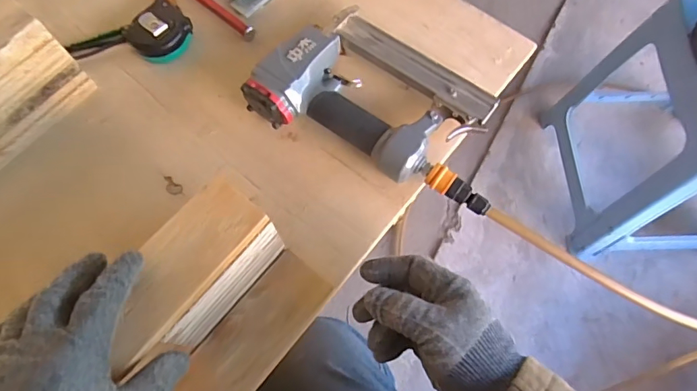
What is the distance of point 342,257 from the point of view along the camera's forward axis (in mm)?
455

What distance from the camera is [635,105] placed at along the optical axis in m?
1.106

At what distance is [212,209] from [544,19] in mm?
1170

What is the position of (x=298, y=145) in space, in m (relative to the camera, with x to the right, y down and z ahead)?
(-0.055, -0.056, 0.508)

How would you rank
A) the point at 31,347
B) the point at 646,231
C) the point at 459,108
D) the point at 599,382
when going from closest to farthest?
the point at 31,347 < the point at 459,108 < the point at 599,382 < the point at 646,231

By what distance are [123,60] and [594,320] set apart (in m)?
0.984

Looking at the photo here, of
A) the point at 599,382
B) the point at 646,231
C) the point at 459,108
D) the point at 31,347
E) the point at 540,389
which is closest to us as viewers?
the point at 31,347

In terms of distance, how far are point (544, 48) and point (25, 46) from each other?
45.29 inches

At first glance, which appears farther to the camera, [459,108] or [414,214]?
[414,214]

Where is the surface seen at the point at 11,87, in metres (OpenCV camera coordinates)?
(-0.325, -0.105, 0.449)

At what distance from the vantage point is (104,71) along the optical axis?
53.9 cm

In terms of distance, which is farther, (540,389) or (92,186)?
(92,186)

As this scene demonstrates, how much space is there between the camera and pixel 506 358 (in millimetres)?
346

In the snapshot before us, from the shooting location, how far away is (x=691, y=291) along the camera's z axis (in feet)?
3.267

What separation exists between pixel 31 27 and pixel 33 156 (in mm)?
142

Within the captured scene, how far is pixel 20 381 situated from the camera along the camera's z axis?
0.257 m

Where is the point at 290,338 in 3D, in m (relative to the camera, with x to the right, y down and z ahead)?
(-0.053, 0.129, 0.429)

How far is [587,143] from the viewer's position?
1.121 meters

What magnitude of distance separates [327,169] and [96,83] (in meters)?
0.288

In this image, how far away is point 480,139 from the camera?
3.717 feet

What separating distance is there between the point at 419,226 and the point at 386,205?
61.7 centimetres

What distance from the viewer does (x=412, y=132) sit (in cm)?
46.0

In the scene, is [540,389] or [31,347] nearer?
[31,347]
